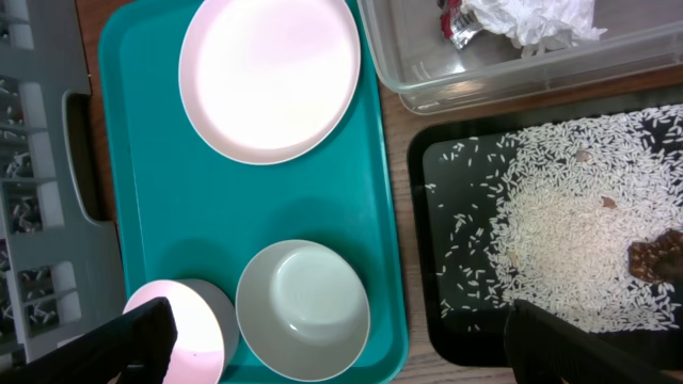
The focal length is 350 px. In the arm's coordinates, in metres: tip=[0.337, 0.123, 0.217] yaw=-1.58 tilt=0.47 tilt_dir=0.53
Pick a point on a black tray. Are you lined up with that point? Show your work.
Black tray: pixel (471, 348)
Going straight down, the gripper lands at: (402, 223)
Gap right in the picture ≈ 0.061 m
Gap up in the picture ≈ -0.105 m
Picture right, in the arm's axes = (cos(yaw), sin(yaw)) = (cos(-1.58), sin(-1.58)) = (-0.009, -1.000)
Picture up, in the arm's axes = (-sin(yaw), cos(yaw)) = (1.000, -0.009)
Move = gap right × picture right + gap up × picture up = 0.061 × (-0.009, -1.000) + (-0.105) × (1.000, -0.009) = (-0.106, -0.060) m
Goal = tip + move = (0.337, 0.123) + (-0.106, -0.060) = (0.231, 0.063) m
Distance to move = √((-0.106)² + (-0.060)²) = 0.122 m
Lined up (within 0.02 m)? 0.122 ≥ 0.02, so no
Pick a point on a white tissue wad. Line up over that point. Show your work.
White tissue wad: pixel (546, 25)
Going straight down, the gripper lands at: (402, 223)
Gap right in the picture ≈ 0.095 m
Gap up in the picture ≈ 0.138 m
Picture right, in the arm's axes = (cos(yaw), sin(yaw)) = (cos(-1.58), sin(-1.58)) = (-0.009, -1.000)
Picture up, in the arm's axes = (-sin(yaw), cos(yaw)) = (1.000, -0.009)
Move = gap right × picture right + gap up × picture up = 0.095 × (-0.009, -1.000) + 0.138 × (1.000, -0.009) = (0.137, -0.096) m
Goal = tip + move = (0.337, 0.123) + (0.137, -0.096) = (0.474, 0.027) m
Distance to move = √(0.137² + (-0.096)²) = 0.167 m
Already lined up (within 0.02 m)? 0.167 ≥ 0.02, so no
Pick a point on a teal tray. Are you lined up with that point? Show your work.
Teal tray: pixel (207, 207)
Going straight down, the gripper lands at: (402, 223)
Gap right in the picture ≈ -0.203 m
Gap up in the picture ≈ 0.008 m
Picture right, in the arm's axes = (cos(yaw), sin(yaw)) = (cos(-1.58), sin(-1.58)) = (-0.009, -1.000)
Picture up, in the arm's axes = (-sin(yaw), cos(yaw)) = (1.000, -0.009)
Move = gap right × picture right + gap up × picture up = -0.203 × (-0.009, -1.000) + 0.008 × (1.000, -0.009) = (0.010, 0.203) m
Goal = tip + move = (0.337, 0.123) + (0.010, 0.203) = (0.347, 0.326) m
Distance to move = √(0.010² + 0.203²) = 0.203 m
Lined up (within 0.02 m)? 0.203 ≥ 0.02, so no
